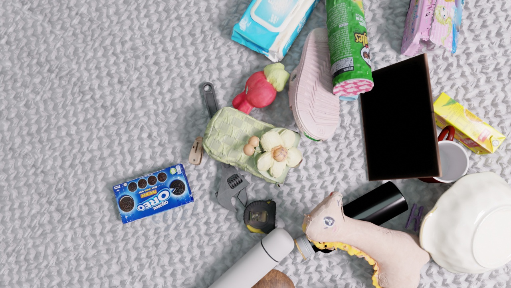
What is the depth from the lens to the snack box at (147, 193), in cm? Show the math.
Opposite edges: (117, 205), (188, 182)
Actual span across the view ≈ 15.2 cm
Span in pixels = sqrt((188 - 117)^2 + (205 - 182)^2) = 75 px
Focal length ≈ 370 px
Depth = focal length * actual span / span in pixels = 370 * 15.2 / 75 = 75.0 cm
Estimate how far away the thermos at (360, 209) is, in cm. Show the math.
Opposite edges: (298, 249), (401, 193)
Actual span across the view ≈ 22.0 cm
Span in pixels = sqrt((401 - 298)^2 + (249 - 193)^2) = 117 px
Depth = focal length * actual span / span in pixels = 370 * 22.0 / 117 = 69.6 cm
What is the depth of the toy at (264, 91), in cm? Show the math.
Opposite edges: (282, 64), (242, 111)
Actual span across the view ≈ 12.4 cm
Span in pixels = sqrt((282 - 242)^2 + (111 - 64)^2) = 62 px
Depth = focal length * actual span / span in pixels = 370 * 12.4 / 62 = 74.0 cm
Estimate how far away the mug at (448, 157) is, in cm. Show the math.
Opposite edges: (452, 126), (425, 182)
Actual span across the view ≈ 11.3 cm
Span in pixels = sqrt((452 - 425)^2 + (182 - 126)^2) = 62 px
Depth = focal length * actual span / span in pixels = 370 * 11.3 / 62 = 67.4 cm
